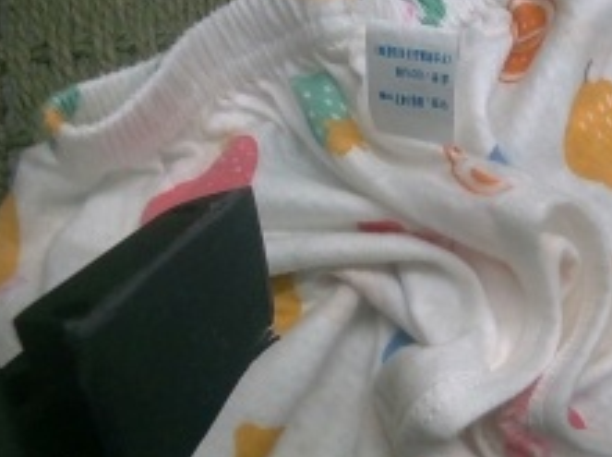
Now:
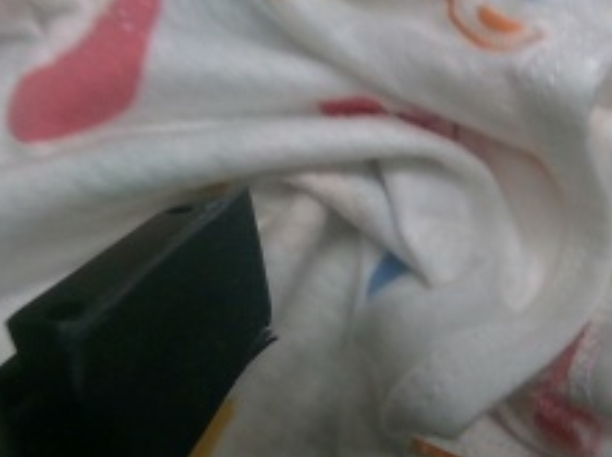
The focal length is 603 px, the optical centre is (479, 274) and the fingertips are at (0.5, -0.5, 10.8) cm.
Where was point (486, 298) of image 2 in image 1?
[472, 354]
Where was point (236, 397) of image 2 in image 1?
[276, 439]
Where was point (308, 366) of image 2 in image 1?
[333, 417]
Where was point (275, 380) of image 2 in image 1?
[307, 426]
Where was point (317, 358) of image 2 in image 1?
[339, 411]
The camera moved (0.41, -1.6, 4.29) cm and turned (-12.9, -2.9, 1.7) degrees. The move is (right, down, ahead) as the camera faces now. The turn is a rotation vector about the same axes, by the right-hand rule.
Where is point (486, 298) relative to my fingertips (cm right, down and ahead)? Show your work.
In image 1: (472, 354)
Lens distortion: small
Without the rotation = (472, 354) rotated by (12.9, 2.9, -1.7) degrees = (503, 217)
Disparity in y = 217 - 298 = -81 px
Pixels from centre = 217 - 274 = -57 px
Depth = (focal length * move down - pixels from centre * move ahead) / disparity = (603 * (-1.6) - (-57) * 4.29) / (-81) = (-964.8 - (-244.53)) / (-81) = -720.27 / (-81) = 8.9 cm
Right of the camera = (x - centre x) * depth / focal length = (486 - 479) * 8.9 / 603 = 0.1 cm
Down from the camera = (y - centre y) * depth / focal length = (298 - 274) * 8.9 / 603 = 0.4 cm
From the fingertips = (right, down, depth) - fingertips = (0.1, 0.4, 8.9) - (0.5, -0.5, 10.8) = (-0.4, 0.9, -1.9) cm
Would the fingertips close on that exact spot? yes
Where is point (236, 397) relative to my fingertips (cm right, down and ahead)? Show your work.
In image 1: (276, 439)
Lens distortion: small
Without the rotation = (276, 439) rotated by (12.9, 2.9, -1.7) degrees = (319, 303)
Disparity in y = 303 - 397 = -94 px
Pixels from centre = 303 - 274 = 29 px
Depth = (focal length * move down - pixels from centre * move ahead) / disparity = (603 * (-1.6) - 29 * 4.29) / (-94) = (-964.8 - 124.41) / (-94) = -1089.21 / (-94) = 11.6 cm
Right of the camera = (x - centre x) * depth / focal length = (236 - 479) * 11.6 / 603 = -4.7 cm
Down from the camera = (y - centre y) * depth / focal length = (397 - 274) * 11.6 / 603 = 2.4 cm
From the fingertips = (right, down, depth) - fingertips = (-4.7, 2.4, 11.6) - (0.5, -0.5, 10.8) = (-5.2, 2.9, 0.8) cm
Would the fingertips close on that exact spot? no
